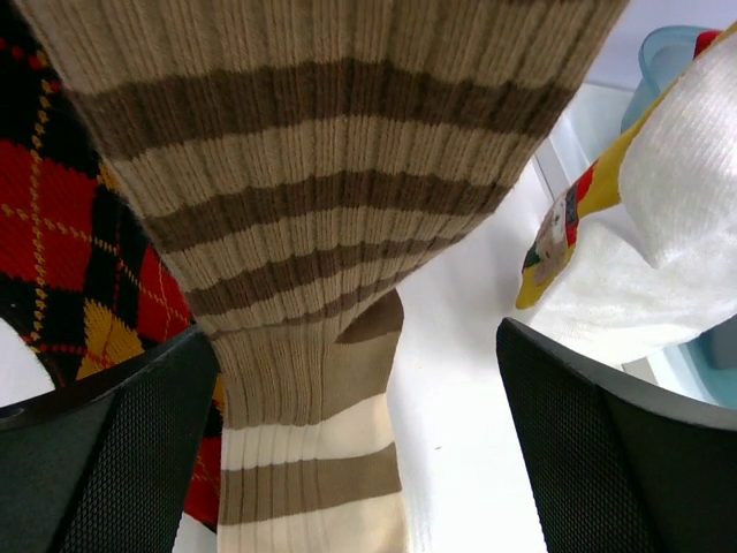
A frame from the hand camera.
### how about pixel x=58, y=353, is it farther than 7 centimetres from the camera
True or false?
true

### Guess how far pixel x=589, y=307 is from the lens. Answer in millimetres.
190

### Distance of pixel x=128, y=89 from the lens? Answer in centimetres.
5.8

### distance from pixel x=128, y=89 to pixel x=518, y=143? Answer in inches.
2.3

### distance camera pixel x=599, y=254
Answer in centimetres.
16.4

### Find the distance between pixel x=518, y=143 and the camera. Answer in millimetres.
76

